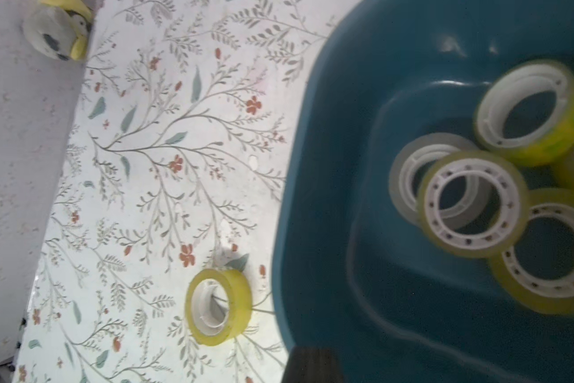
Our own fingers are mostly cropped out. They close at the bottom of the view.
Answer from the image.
[request] Fingertips to the tape at pixel (536,149), what's the distance?
[reply] The fingertips are 0.120 metres from the tape at pixel (536,149).
